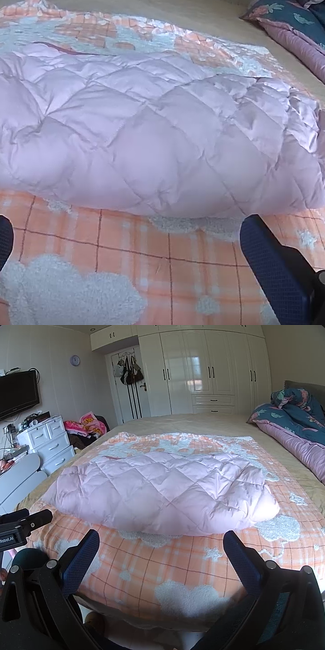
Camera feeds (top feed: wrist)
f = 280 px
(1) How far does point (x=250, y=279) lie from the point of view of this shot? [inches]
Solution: Estimated at 11.3 inches.
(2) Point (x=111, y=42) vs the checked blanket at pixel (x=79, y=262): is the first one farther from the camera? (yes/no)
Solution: yes
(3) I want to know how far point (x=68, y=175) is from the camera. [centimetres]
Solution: 23.2 centimetres.
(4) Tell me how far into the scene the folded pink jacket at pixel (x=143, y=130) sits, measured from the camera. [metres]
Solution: Roughly 0.258 metres from the viewpoint.
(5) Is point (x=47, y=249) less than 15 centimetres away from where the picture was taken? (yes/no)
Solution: no
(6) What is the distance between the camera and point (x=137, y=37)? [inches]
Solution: The depth is 28.9 inches.
